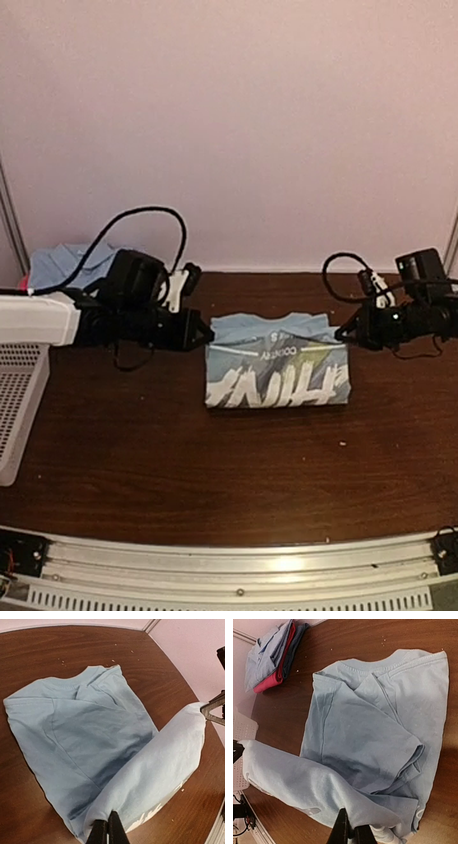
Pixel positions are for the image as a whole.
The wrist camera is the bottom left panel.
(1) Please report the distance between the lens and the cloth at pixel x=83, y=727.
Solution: about 25 centimeters
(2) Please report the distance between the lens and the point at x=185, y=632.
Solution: about 53 centimeters
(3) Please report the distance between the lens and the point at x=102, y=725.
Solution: about 27 centimeters
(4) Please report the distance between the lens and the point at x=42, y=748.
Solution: about 21 centimeters
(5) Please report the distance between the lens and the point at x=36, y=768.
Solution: about 20 centimeters
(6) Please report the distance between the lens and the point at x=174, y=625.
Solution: about 55 centimeters
